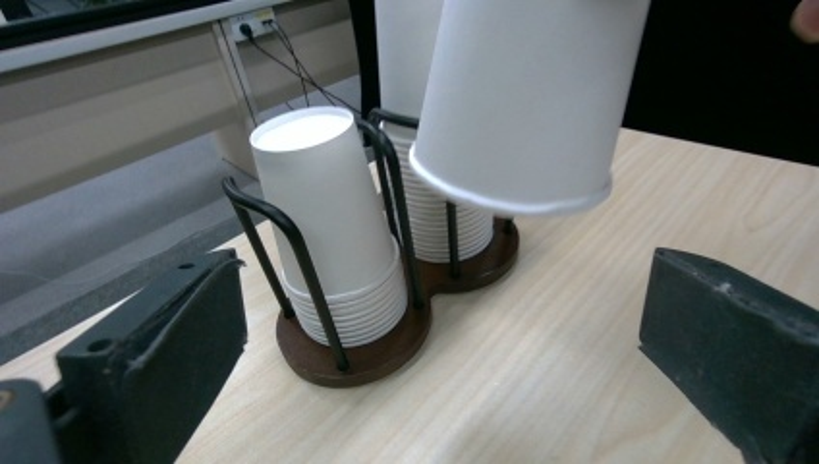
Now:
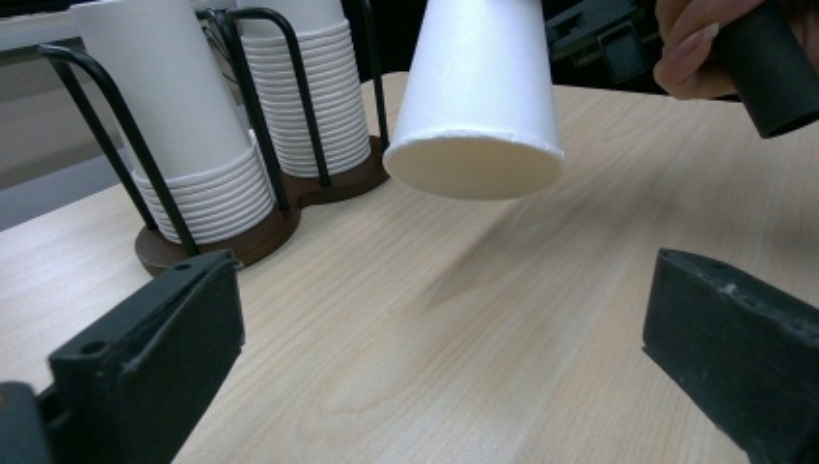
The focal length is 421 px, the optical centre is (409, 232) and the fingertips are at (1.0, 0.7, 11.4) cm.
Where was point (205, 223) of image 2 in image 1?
[353, 331]
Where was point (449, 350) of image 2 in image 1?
out of view
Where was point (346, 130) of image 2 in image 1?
[478, 215]
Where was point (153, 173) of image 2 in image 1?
[317, 293]
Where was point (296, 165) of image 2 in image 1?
[430, 252]
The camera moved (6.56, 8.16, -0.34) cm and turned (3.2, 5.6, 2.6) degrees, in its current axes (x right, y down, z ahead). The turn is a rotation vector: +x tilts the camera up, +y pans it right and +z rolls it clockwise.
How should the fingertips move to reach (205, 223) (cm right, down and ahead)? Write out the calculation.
Match in image 1: (353, 331)
Lens distortion: small
Without the rotation = (353, 331) rotated by (-3.2, -5.6, -2.6) degrees = (315, 362)
Parallax in y = 362 - 223 = 139 px
Pixels from centre = 362 - 232 = 130 px
Depth = (focal length * move down - pixels from centre * move ahead) / parallax = (421 * 8.16 - 130 * (-0.34)) / 139 = (3435.36 - (-44.2)) / 139 = 3479.56 / 139 = 25.0 cm
Right of the camera = (x - centre x) * depth / focal length = (205 - 409) * 25.0 / 421 = -12.1 cm
Down from the camera = (y - centre y) * depth / focal length = (223 - 232) * 25.0 / 421 = -0.5 cm
Offset = (right, down, depth) - fingertips = (-12.1, -0.5, 25.0) - (1.0, 0.7, 11.4) = (-13.1, -1.2, 13.6) cm
Between the fingers? no
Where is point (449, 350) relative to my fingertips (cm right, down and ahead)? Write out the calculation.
Match in image 1: out of view, so can't triangulate
Estimated depth ≈ 18.6 cm
Right of the camera = (x - centre x) * depth / focal length = (449 - 409) * 18.6 / 421 = 1.8 cm
Down from the camera = (y - centre y) * depth / focal length = (350 - 232) * 18.6 / 421 = 5.2 cm
Offset = (right, down, depth) - fingertips = (1.8, 5.2, 18.6) - (1.0, 0.7, 11.4) = (0.8, 4.5, 7.2) cm
Between the fingers? no
